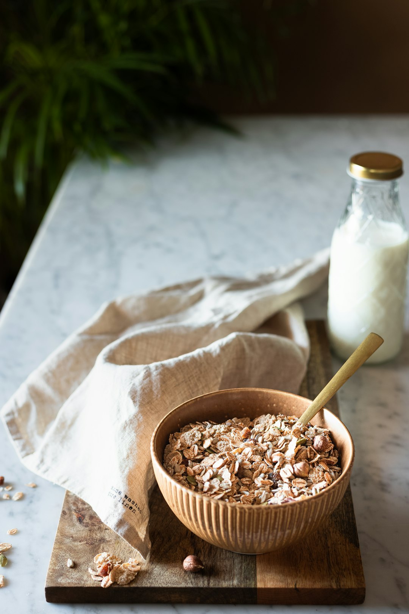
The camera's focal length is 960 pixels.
How far away from the viewer does the brown fluted bowl seen at (248, 517) sit (cm)?
67.6
Find the depth of the wooden cutting board. [cm]
72.9
Could you work out the distance between the wooden spoon seen at (342, 376) and the point at (155, 316) (cm)?
29.9
how much further is the gold bottle cap seen at (376, 166) than the point at (194, 463) from the cam
[cm]
11.5
Tell me the distance from the camera to the wooden spoon. [cm]
77.8
Work out how far the point at (248, 321) is from the camera's viewpoint. [cm]
96.7
I need to know: is the point at (253, 498) nearer the camera than the point at (155, 316) is? Write 1 for yes and 0 for no.
1
